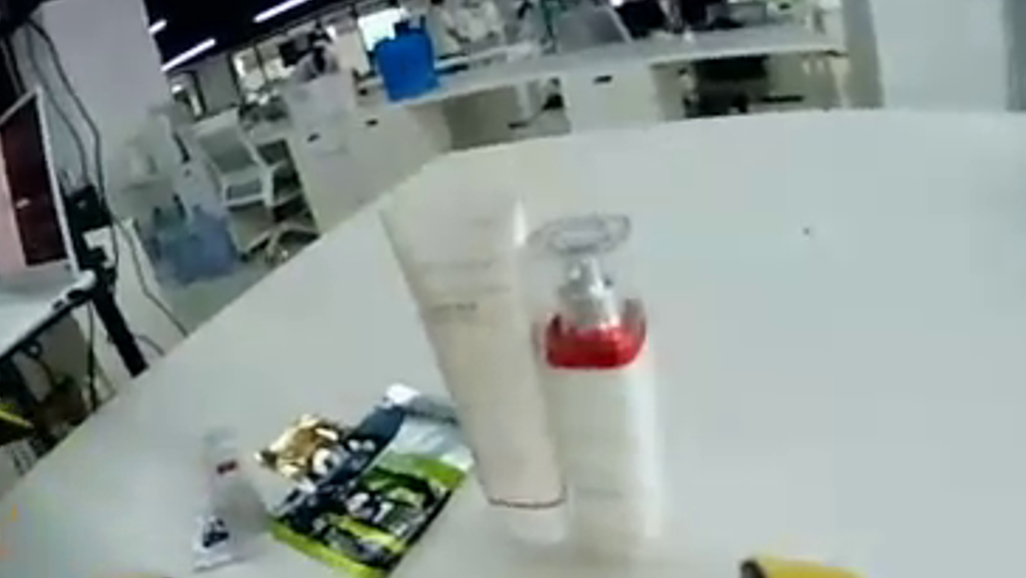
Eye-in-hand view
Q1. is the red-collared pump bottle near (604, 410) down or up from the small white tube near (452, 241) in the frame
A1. down

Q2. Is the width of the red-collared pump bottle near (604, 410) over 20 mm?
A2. yes

